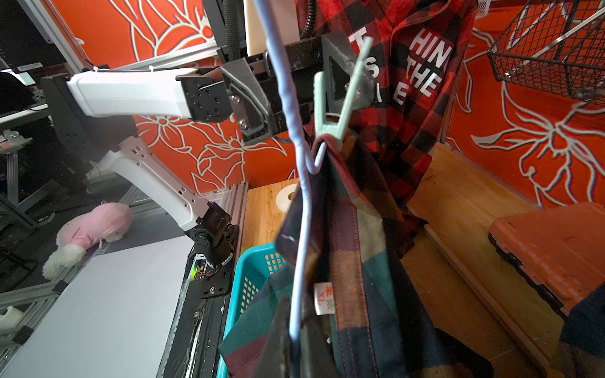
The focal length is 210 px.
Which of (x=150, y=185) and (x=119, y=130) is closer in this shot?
(x=119, y=130)

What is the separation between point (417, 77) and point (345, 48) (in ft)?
1.126

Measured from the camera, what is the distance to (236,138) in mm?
726

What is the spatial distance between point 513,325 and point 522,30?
0.562m

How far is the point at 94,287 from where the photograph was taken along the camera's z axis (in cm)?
57.9

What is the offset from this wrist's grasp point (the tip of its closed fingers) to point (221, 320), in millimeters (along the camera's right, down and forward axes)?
(-156, 212, 343)

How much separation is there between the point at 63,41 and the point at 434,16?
32.77 inches

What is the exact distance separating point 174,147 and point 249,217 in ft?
1.145

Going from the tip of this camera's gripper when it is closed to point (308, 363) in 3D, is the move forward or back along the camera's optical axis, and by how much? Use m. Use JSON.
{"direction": "back", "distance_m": 0.033}

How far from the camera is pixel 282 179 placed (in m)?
0.824

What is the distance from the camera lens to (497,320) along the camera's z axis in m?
0.346

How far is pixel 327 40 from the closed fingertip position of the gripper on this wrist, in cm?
18.7

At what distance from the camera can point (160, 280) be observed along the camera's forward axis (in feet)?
1.805

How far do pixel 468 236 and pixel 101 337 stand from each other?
0.834 metres

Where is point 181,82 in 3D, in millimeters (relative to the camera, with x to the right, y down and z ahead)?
(-149, -124, 277)

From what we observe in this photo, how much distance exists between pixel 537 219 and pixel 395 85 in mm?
357

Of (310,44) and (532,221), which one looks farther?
(532,221)

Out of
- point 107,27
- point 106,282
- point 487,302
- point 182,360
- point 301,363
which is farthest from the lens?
point 106,282

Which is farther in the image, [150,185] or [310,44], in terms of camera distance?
[150,185]

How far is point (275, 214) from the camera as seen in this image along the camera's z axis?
2.136 ft

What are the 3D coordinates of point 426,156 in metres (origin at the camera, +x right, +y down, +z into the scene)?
(0.296, -0.058, 0.478)

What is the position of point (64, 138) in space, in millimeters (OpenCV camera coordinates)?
(-364, -67, 332)

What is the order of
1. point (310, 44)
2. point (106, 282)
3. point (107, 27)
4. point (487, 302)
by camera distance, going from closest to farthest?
point (310, 44) → point (487, 302) → point (107, 27) → point (106, 282)

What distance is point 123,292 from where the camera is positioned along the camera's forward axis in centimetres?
54.6

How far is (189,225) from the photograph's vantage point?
448mm

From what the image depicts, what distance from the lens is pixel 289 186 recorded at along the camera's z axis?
0.731 meters

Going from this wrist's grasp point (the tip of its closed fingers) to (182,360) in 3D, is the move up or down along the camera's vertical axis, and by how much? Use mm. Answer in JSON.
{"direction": "down", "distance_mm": 257}
